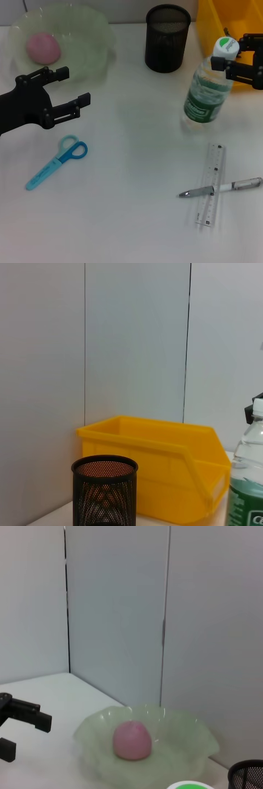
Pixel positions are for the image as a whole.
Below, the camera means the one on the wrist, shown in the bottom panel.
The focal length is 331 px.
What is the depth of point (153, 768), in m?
0.517
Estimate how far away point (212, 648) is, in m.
0.512
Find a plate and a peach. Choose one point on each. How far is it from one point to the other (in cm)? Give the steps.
Plate: at (184, 742), depth: about 54.8 cm
Peach: at (132, 740), depth: about 52.9 cm
Difference in the image plane: about 8.8 cm
Depth difference = 54.8 - 52.9 = 1.9 cm
Total distance = sqrt(difference in the image plane^2 + depth difference^2) = sqrt(8.8^2 + 1.9^2) = 9.0 cm
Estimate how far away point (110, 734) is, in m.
0.569
